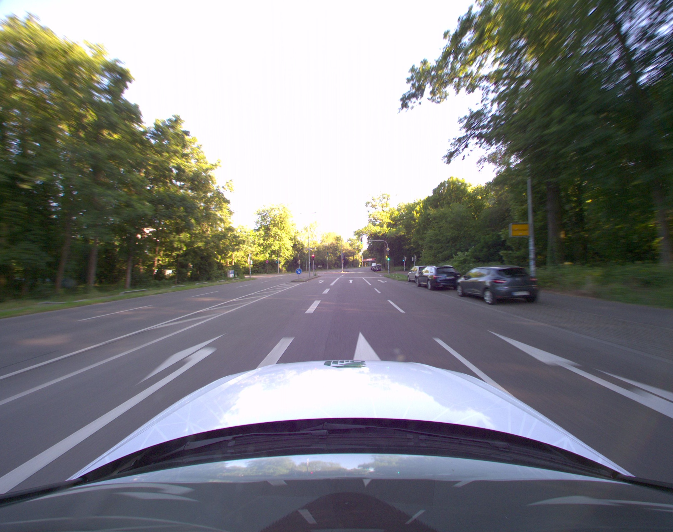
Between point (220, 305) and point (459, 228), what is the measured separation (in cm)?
3200

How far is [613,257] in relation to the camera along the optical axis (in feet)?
65.0

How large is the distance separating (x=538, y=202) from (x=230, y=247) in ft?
99.3

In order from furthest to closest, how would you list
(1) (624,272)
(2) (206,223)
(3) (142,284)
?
(2) (206,223) → (3) (142,284) → (1) (624,272)

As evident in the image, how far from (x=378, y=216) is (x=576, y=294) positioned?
139 feet

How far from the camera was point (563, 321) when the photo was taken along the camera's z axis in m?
6.60

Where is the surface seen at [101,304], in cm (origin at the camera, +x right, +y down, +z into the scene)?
(-1088, 179, 1143)

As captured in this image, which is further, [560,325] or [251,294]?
[251,294]

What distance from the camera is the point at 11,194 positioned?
49.0ft

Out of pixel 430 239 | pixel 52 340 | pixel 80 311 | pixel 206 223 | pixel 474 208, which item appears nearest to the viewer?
pixel 52 340

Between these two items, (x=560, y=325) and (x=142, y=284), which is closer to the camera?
(x=560, y=325)

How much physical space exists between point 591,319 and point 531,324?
1.72 meters

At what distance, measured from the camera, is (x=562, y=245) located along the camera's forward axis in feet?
47.2

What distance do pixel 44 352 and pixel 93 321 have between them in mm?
3527

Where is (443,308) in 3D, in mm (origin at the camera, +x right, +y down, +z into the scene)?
(3596, 1531, 8850)

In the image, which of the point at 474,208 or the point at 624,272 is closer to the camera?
the point at 624,272

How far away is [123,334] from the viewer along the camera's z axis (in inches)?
235

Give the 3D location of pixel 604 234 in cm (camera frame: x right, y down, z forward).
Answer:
(1404, -157, 1341)

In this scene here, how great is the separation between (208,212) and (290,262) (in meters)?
37.8

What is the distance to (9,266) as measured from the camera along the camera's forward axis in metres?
13.2

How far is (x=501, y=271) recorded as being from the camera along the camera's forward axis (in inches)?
373

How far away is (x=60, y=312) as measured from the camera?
943 cm

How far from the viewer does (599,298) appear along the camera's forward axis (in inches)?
369
